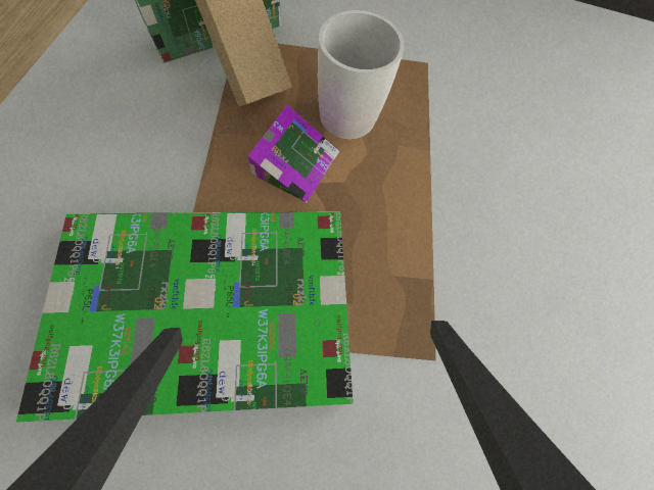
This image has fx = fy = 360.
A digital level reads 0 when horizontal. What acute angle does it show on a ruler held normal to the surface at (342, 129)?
7°
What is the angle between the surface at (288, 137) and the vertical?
64°
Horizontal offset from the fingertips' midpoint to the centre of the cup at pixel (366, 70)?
24 centimetres
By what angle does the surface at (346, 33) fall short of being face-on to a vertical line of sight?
89°
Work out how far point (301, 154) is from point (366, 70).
9 centimetres
